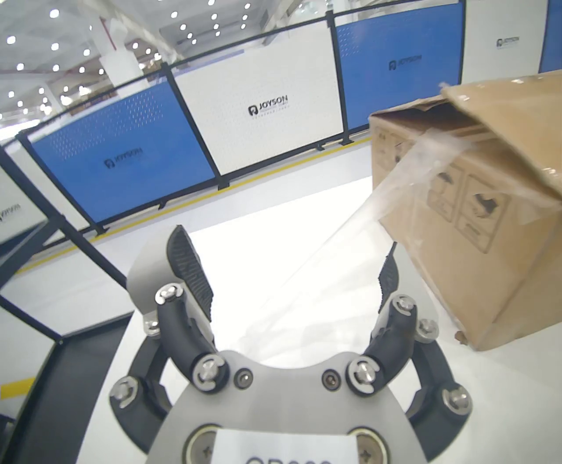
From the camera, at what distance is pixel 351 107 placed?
7.152ft

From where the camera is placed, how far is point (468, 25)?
1.87m

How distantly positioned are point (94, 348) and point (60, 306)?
55.29 inches

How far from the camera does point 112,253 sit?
5.953 ft

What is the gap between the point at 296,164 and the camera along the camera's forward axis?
7.353 ft

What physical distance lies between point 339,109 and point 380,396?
2547 mm

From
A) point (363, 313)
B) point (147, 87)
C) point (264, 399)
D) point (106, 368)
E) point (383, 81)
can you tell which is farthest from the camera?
point (383, 81)

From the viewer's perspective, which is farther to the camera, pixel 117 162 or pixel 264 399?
pixel 117 162

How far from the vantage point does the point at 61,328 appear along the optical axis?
1.23m

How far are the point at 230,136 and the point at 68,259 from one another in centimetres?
205.0

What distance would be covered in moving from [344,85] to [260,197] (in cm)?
142.1

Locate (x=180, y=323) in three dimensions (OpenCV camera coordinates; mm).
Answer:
(-37, 32, 72)

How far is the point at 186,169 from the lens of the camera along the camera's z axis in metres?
2.12

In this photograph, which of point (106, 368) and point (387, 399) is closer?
point (387, 399)

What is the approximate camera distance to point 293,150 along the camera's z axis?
7.516ft

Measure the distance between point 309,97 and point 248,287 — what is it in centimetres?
224.3

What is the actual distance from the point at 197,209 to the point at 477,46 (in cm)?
348.5

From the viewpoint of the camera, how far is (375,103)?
220.6 cm

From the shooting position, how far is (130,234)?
201.3 cm

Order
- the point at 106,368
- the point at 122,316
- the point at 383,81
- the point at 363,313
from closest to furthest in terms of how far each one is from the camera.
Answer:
the point at 363,313
the point at 106,368
the point at 122,316
the point at 383,81

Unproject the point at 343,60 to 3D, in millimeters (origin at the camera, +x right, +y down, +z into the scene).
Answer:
(528, -1631, 1918)

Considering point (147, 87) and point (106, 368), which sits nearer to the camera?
point (106, 368)

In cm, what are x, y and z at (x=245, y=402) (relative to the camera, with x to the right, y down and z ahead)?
(-1.1, 4.7, 5.6)
